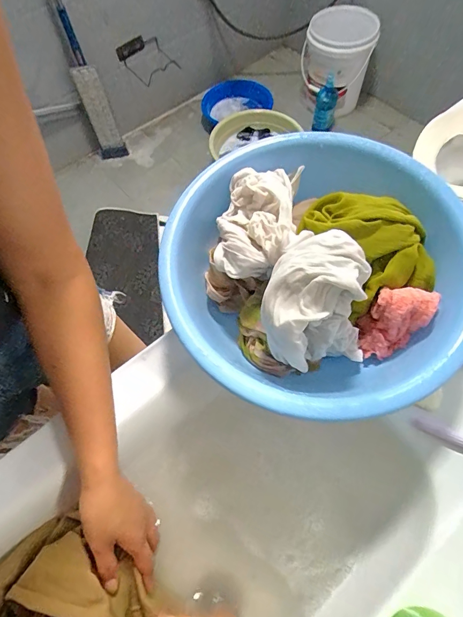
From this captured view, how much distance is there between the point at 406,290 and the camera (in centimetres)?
39.0

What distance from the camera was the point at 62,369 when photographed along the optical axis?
35.3 centimetres

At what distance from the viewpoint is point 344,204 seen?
1.393ft

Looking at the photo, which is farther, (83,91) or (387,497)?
(83,91)

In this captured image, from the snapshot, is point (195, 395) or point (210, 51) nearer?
point (195, 395)

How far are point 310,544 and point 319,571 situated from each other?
1.07 inches

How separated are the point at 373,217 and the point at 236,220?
15.3 centimetres

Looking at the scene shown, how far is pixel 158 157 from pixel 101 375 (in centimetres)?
146.6

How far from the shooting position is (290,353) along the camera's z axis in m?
0.37

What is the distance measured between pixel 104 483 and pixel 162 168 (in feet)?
4.94

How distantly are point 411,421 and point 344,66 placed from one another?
4.404ft

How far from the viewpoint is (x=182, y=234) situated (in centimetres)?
47.9

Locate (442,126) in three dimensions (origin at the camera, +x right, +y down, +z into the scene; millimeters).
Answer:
(664, -573, 1141)

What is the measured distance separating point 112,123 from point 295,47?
30.90 inches

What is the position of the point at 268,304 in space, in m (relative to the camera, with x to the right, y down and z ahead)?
(0.037, -0.004, 0.359)

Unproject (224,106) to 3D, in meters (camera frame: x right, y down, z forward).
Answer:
(-0.030, -0.851, 1.532)

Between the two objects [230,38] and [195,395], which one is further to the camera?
[230,38]

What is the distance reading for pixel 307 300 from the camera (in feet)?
1.11

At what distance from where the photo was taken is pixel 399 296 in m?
0.39

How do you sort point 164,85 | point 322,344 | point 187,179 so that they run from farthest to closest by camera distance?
point 187,179 → point 164,85 → point 322,344

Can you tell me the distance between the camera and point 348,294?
0.36 metres

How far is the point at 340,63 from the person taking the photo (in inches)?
50.81

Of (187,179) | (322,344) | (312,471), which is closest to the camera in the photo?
(322,344)
